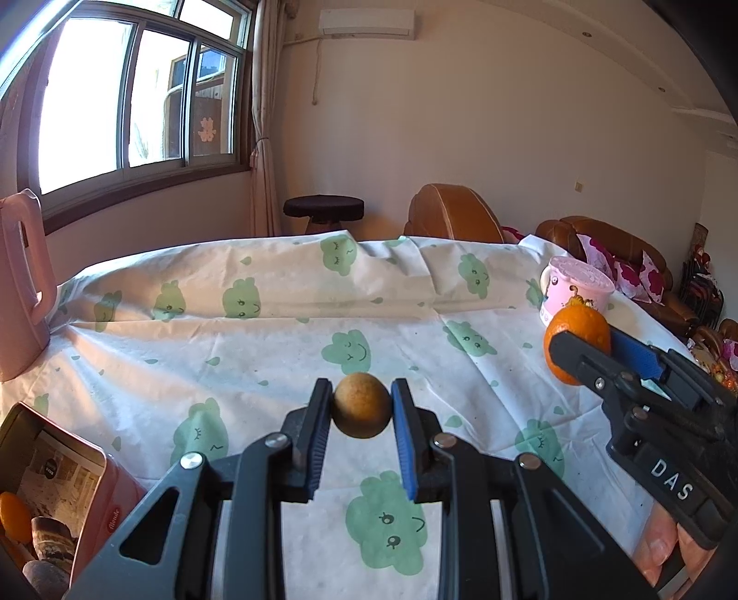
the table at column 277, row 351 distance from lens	24.8 cm
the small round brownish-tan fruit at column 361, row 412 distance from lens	10.2 cm
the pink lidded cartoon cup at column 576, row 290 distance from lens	26.4 cm
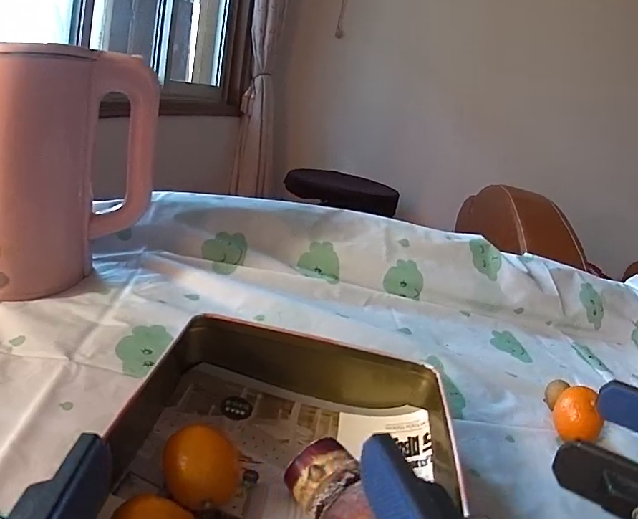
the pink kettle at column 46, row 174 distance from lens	29.5 cm
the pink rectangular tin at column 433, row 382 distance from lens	24.1 cm
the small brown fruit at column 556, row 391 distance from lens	31.3 cm
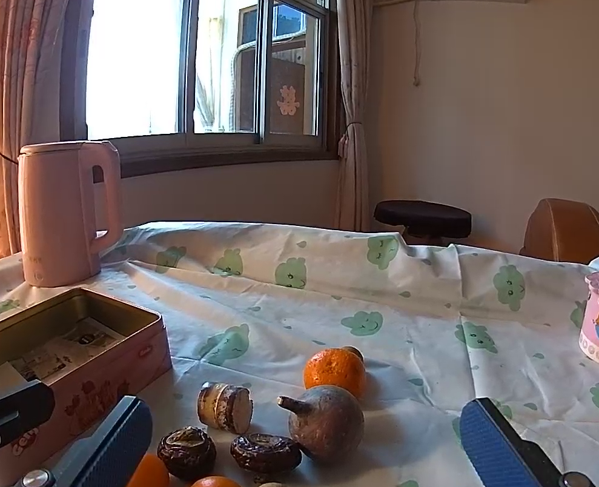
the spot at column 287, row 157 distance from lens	209.3 cm
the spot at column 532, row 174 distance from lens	206.8 cm
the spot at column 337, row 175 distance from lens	252.4 cm
